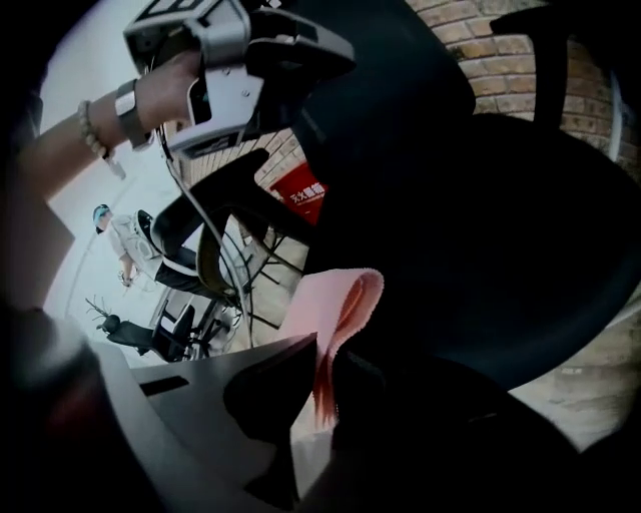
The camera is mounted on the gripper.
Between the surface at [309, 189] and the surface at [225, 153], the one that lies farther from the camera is the surface at [225, 153].
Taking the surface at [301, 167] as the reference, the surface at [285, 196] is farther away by 18 cm.
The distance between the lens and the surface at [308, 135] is 29 cm.
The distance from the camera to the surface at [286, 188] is 67 cm.
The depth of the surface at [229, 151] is 83 cm.
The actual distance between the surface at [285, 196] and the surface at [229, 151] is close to 64 cm.
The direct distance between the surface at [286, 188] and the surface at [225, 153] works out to 71 cm.
